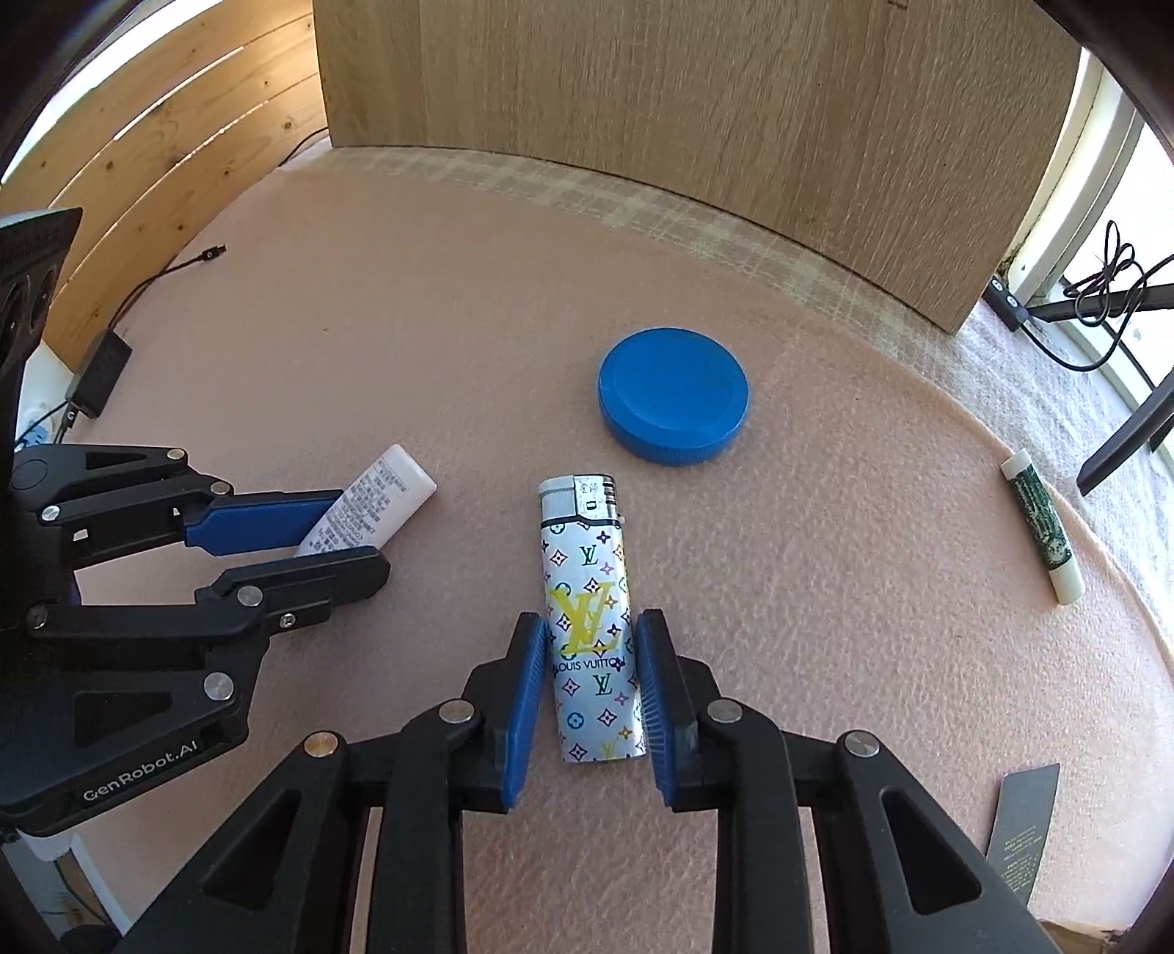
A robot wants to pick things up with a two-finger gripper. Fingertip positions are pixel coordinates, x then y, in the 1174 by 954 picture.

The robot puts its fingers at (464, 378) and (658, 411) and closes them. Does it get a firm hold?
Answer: No

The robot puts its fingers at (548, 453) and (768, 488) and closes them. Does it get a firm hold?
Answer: No

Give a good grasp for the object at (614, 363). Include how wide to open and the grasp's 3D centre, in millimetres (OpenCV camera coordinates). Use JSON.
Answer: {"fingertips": [[572, 380], [773, 420]], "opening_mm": 71, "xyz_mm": [29, -38, 150]}

